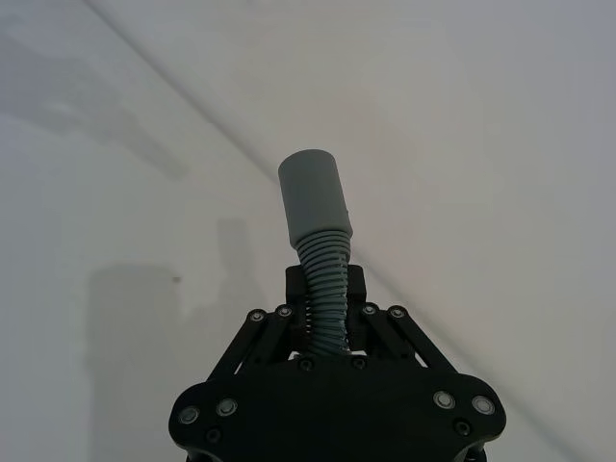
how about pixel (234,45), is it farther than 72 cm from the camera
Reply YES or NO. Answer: NO
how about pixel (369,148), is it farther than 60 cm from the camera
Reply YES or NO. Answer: NO
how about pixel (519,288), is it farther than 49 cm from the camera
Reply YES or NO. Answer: NO
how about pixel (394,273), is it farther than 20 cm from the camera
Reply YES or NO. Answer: YES
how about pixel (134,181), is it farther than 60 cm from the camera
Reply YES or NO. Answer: NO
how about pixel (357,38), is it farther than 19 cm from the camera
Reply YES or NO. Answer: YES
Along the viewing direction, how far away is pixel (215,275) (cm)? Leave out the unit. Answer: 26.7
